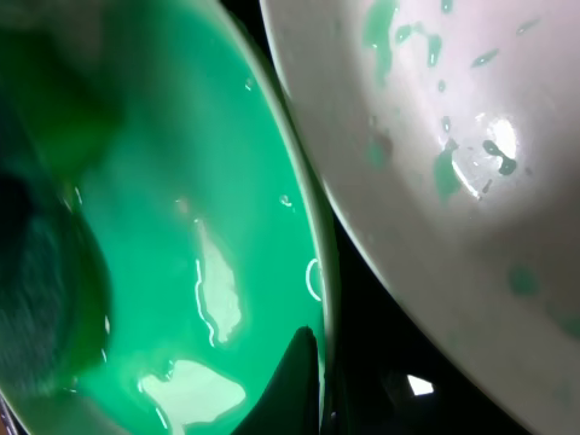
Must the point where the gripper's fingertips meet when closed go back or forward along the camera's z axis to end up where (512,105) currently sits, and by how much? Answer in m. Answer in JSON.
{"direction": "back", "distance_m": 0.028}

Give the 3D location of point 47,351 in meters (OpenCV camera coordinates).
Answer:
(-0.091, 0.051, 0.155)

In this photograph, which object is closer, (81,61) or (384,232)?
(384,232)

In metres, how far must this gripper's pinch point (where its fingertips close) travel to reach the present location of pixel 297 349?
0.02

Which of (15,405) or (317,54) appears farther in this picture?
(15,405)

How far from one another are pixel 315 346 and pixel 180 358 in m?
0.08

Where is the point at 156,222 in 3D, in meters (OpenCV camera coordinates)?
(-0.044, 0.002, 0.132)

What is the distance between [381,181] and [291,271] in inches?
1.44

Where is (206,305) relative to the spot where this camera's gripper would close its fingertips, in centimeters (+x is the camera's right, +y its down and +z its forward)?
(-3.3, -0.7, 3.2)

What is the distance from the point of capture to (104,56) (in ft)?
0.39

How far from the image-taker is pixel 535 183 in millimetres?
67

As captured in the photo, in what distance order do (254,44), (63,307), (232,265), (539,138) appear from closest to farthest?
(539,138)
(254,44)
(232,265)
(63,307)

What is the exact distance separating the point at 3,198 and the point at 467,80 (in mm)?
146

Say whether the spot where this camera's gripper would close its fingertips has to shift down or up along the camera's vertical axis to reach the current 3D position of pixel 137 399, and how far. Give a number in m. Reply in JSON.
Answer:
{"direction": "down", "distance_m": 0.036}

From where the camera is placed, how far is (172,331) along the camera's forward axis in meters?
0.14

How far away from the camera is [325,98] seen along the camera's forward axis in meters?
0.08

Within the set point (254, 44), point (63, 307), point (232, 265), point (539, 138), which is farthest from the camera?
point (63, 307)

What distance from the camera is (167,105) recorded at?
115 millimetres

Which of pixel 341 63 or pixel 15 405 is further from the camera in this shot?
pixel 15 405

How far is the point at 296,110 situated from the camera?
0.08 metres

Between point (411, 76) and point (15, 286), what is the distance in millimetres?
152

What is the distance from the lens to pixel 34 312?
0.15m

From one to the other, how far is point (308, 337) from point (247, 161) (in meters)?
0.05

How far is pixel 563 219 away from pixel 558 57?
2.8 cm

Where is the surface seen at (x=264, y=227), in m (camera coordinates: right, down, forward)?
(-0.007, 0.003, 0.107)

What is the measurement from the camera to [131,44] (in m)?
0.12

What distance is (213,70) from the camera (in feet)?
0.34
